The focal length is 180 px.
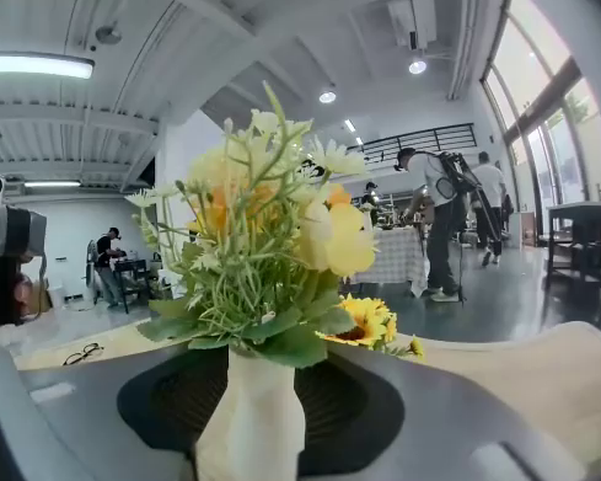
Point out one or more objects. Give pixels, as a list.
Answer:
- white vase (251,429)

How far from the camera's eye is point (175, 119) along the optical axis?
1.760m

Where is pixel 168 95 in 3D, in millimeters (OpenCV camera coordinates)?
(-1480, -1797, 1546)

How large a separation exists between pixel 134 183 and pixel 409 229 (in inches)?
205.40

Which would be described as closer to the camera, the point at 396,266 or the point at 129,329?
the point at 129,329

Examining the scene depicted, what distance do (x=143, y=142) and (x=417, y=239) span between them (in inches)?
154.46

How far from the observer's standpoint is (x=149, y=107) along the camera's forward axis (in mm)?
1593

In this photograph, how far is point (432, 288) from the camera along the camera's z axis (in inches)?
68.87

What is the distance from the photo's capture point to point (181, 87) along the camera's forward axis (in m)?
1.511

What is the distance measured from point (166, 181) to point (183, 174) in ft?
0.851

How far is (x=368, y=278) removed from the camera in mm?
1862

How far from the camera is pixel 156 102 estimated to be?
156.9 cm

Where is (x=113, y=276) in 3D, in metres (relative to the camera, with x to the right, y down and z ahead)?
(-3.048, 0.587, 2.085)

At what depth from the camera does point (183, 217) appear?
6.315ft

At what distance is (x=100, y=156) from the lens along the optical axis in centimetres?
200.5

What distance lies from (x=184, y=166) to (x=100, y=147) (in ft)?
6.345
